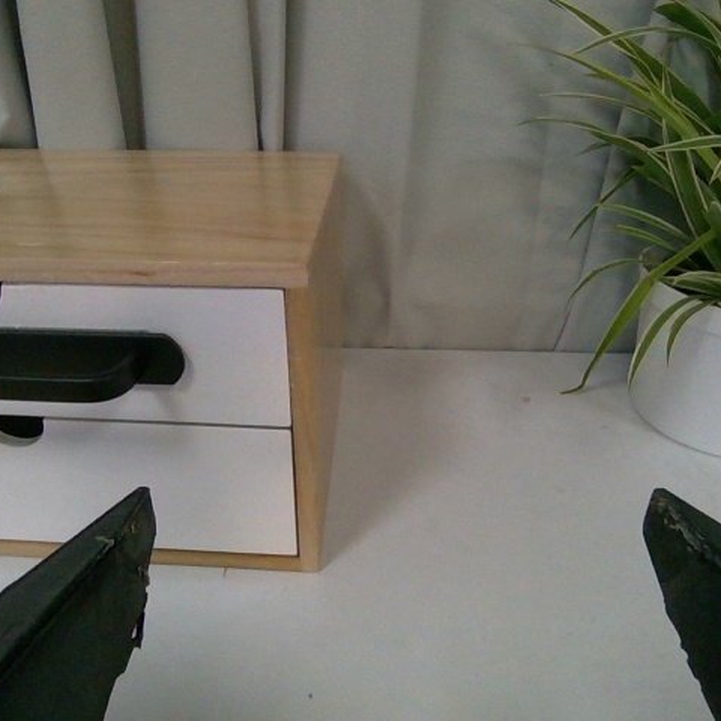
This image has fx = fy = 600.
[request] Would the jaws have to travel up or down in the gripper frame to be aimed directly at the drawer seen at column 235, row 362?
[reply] Down
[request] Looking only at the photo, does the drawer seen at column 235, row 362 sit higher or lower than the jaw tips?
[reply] Higher
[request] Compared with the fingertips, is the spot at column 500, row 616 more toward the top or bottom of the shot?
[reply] Bottom
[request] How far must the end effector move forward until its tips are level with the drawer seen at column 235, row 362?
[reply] 18.5 cm
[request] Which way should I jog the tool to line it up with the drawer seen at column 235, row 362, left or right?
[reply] Left
